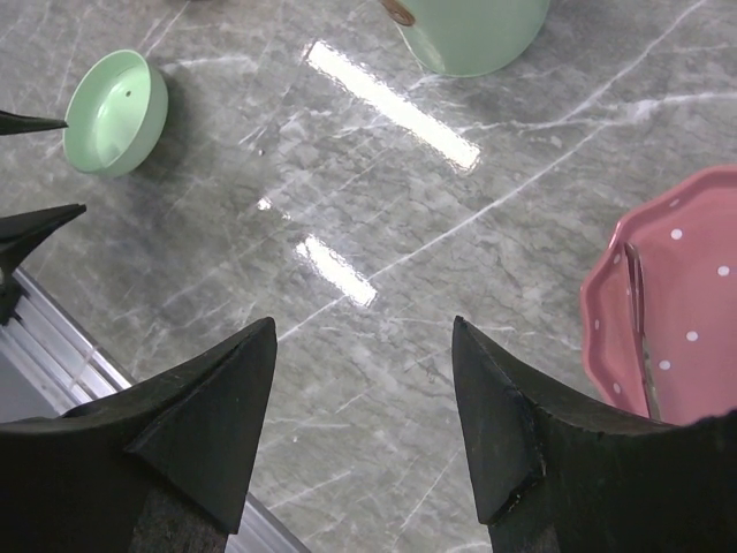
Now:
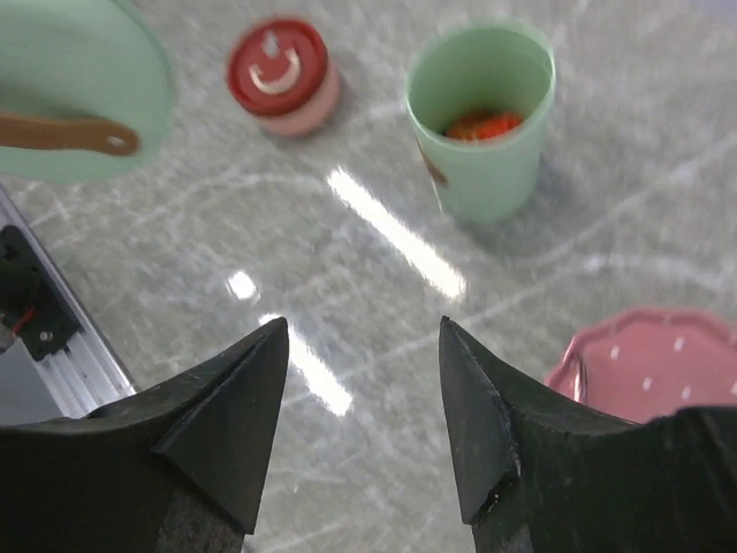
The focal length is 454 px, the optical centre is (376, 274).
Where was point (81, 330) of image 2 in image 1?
[25, 293]
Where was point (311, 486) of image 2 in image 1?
[312, 435]
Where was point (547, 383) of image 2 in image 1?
[585, 288]
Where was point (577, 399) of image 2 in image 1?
[626, 303]
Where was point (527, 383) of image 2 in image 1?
on the gripper
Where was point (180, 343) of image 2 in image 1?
[134, 294]
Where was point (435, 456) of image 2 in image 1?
[449, 388]
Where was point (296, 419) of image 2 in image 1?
[281, 363]
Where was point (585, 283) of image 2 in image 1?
[630, 142]
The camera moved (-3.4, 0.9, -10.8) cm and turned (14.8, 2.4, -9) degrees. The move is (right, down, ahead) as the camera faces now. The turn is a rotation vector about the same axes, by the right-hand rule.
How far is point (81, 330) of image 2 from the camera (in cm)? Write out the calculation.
Same point in image 1: (25, 293)
Lens distortion: small
Without the rotation = (25, 293) rotated by (-14.8, -2.4, 9) degrees = (-26, 355)
Parallax in x = -26 - 81 = -107 px
Pixels from centre = -26 - 376 = -402 px
Depth = (focal length * move right - pixels from centre * move ahead) / parallax = (454 * (-3.4) - (-402) * (-10.8)) / (-107) = (-1543.6 - 4341.6) / (-107) = -5885.2 / (-107) = 55.0 cm
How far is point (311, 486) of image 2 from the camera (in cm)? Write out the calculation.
Same point in image 1: (312, 435)
Lens distortion: small
Without the rotation = (312, 435) rotated by (-14.8, -2.4, 9) degrees = (244, 569)
Parallax in y = 569 - 486 = 83 px
Pixels from centre = 569 - 274 = 295 px
Depth = (focal length * move down - pixels from centre * move ahead) / parallax = (454 * 0.9 - 295 * (-10.8)) / 83 = (408.6 - (-3186)) / 83 = 3594.6 / 83 = 43.3 cm
